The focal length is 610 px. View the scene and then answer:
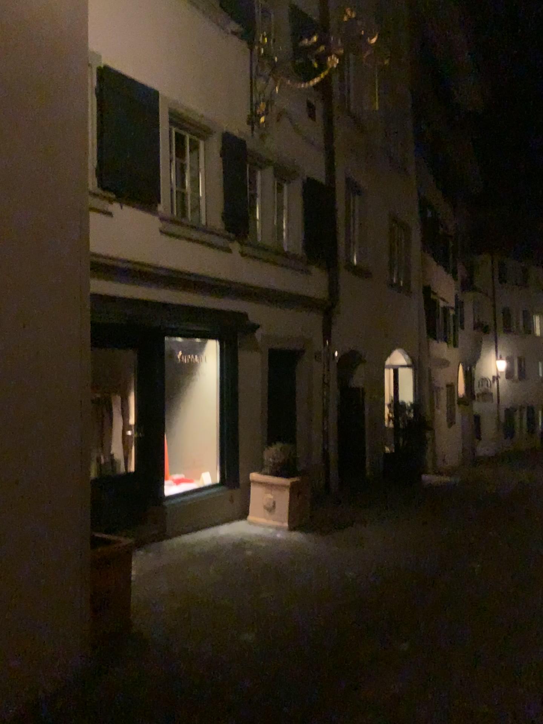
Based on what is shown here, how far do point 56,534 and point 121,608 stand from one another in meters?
1.30

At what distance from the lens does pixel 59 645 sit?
297 cm

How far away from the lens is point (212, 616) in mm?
4121

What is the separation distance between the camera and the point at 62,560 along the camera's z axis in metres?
3.01

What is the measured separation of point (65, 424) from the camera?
3.03m

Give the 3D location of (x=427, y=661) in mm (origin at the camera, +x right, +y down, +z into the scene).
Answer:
(916, 1800, 3545)

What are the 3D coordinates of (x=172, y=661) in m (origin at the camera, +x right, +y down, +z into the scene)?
(-0.55, 1.74, 3.42)

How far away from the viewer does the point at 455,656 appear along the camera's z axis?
3.61 m

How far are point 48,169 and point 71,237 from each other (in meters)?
0.34

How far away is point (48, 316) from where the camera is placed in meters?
2.94

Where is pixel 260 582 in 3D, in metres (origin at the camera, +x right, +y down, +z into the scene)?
(-0.08, 1.84, 4.88)

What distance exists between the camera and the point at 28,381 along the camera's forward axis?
283 centimetres

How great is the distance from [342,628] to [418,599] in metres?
0.84

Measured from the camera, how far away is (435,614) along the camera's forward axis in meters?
4.28

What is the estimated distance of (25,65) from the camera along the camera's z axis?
2842 mm
